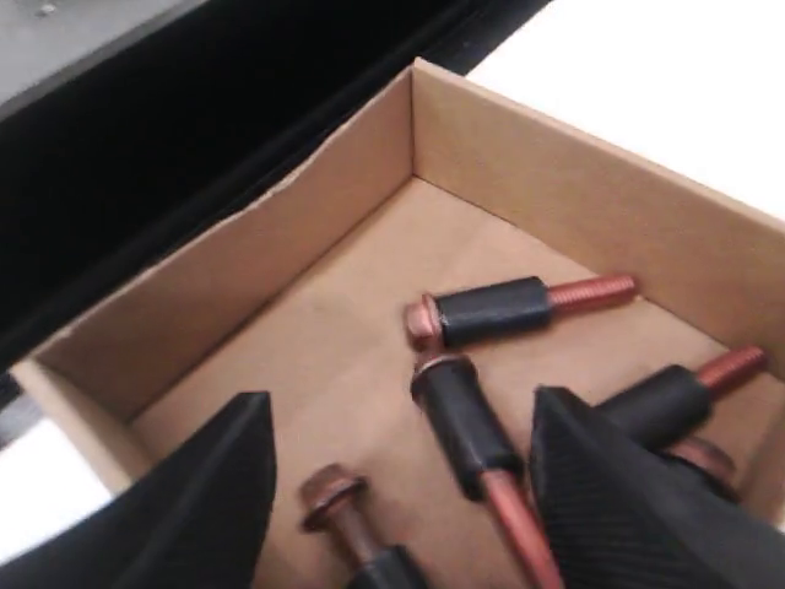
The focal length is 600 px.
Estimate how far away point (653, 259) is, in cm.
18.3
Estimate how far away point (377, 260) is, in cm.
21.2
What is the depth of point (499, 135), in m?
0.191
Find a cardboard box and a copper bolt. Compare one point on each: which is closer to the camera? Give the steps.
Cardboard box: pixel (448, 189), depth: about 22.4 cm
Copper bolt: pixel (331, 491), depth: about 15.8 cm
Depths: 15.8 < 22.4
Closer to the camera: copper bolt
